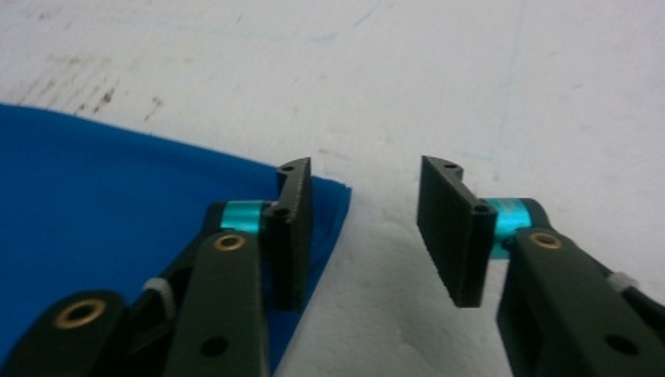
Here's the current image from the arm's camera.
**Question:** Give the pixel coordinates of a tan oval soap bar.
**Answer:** I can't answer that: there isn't a tan oval soap bar in the photo.

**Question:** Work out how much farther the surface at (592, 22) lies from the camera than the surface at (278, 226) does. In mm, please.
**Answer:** Close to 77mm.

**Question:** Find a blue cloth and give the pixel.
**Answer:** (118, 206)

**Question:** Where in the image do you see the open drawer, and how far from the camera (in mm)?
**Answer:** The camera can't see the open drawer from here.

